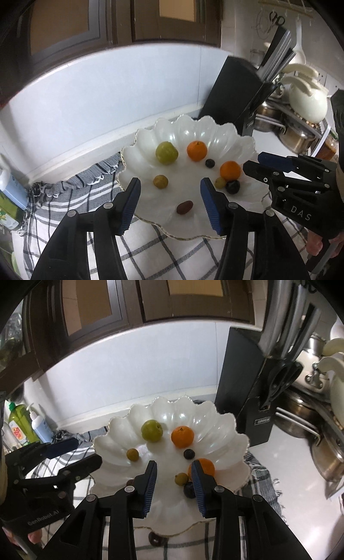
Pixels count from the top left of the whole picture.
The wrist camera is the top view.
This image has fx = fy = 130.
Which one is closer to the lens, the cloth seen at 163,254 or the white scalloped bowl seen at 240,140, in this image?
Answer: It's the cloth.
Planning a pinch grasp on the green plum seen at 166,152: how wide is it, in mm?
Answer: That'd be about 44 mm.
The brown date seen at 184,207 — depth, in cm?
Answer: It's roughly 20.5 cm from the lens.
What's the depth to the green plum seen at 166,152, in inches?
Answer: 10.6 in.
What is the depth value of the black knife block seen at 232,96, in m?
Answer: Roughly 0.275 m.
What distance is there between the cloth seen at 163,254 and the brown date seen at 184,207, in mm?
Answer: About 90 mm apart.
